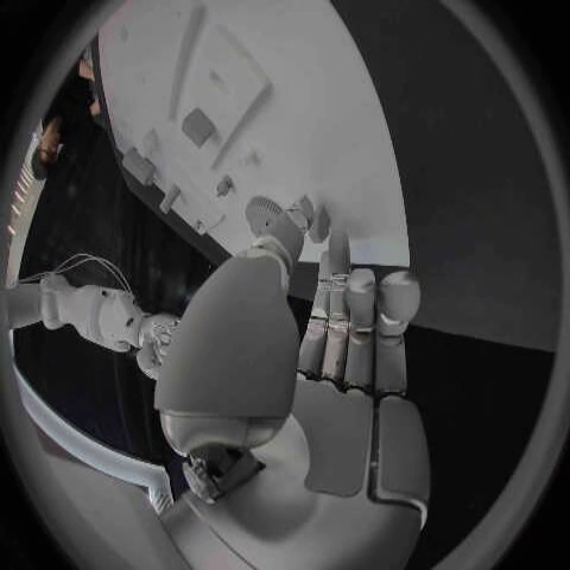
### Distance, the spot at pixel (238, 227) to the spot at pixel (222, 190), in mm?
97 mm

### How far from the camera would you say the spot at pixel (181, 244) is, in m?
1.136 m

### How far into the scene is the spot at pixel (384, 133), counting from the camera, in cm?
6.6 cm

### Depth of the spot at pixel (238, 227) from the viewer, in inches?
10.1 in

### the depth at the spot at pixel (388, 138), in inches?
2.6 in

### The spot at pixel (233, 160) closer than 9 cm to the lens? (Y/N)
N

